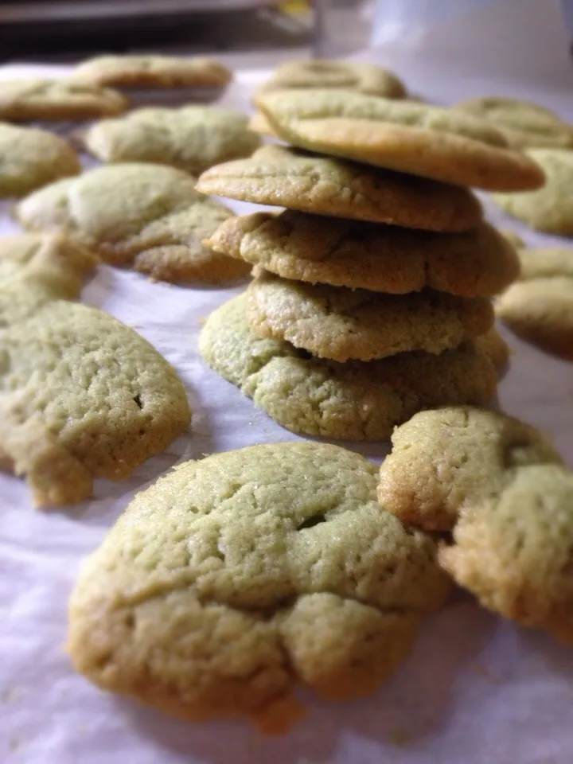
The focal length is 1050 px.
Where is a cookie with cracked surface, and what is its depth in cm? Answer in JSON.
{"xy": [252, 586], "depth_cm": 17.8}
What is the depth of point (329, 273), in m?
0.210
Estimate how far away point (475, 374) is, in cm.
22.9
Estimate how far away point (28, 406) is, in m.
0.210
